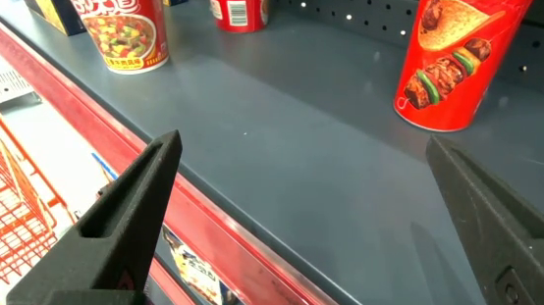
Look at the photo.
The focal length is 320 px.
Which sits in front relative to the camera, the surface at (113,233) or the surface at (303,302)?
surface at (113,233)

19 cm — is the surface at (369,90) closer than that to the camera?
no

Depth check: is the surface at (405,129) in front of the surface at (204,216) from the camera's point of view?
no

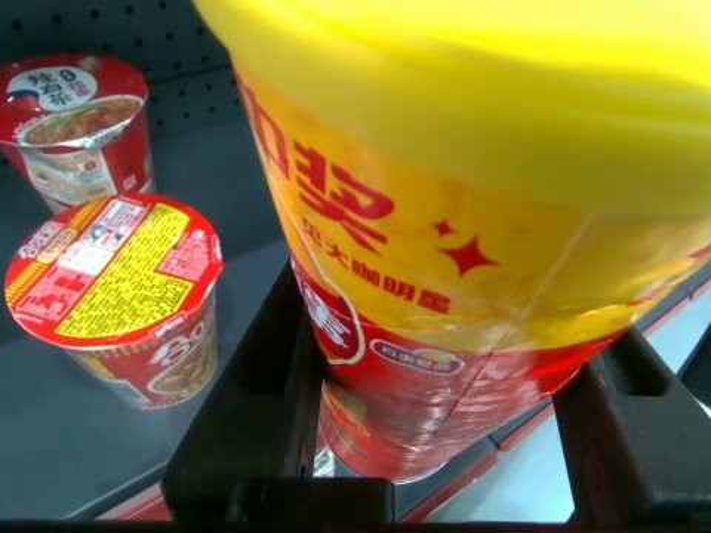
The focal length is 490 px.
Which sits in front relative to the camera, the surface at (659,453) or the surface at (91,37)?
surface at (659,453)

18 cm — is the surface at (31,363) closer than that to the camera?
no

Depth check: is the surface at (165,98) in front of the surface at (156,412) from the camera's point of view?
no

